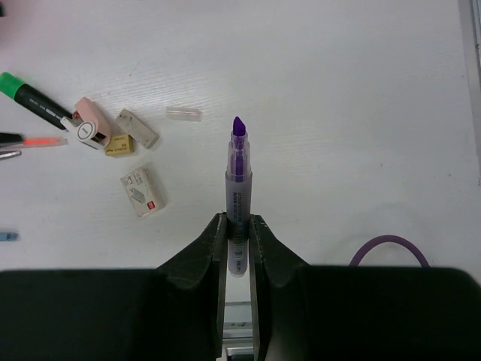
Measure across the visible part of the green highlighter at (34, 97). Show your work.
Actual span ≈ 2.6 cm
Edge pixels: (28, 108), (39, 91)
Span in the image = √((39 − 28)² + (108 − 91)²) = 20 px
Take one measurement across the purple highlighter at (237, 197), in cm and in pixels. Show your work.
Actual span ≈ 1.0 cm
Edge pixels: (226, 197), (250, 197)
Span in the image = 250 − 226 = 24 px
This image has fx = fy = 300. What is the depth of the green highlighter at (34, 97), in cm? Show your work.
Distance = focal length × actual span / span in the image = 300 × 2.6 / 20 = 39.0 cm
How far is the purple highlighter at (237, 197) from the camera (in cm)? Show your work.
Distance = focal length × actual span / span in the image = 300 × 1.0 / 24 = 12.5 cm
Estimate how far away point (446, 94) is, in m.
0.323
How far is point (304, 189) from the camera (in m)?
0.340
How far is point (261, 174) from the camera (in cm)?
34.6
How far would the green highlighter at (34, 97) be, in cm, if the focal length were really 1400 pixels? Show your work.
Distance = focal length × actual span / span in the image = 1400 × 2.6 / 20 = 182.0 cm
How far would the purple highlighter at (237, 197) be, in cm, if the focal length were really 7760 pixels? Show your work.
Distance = focal length × actual span / span in the image = 7760 × 1.0 / 24 = 323.3 cm
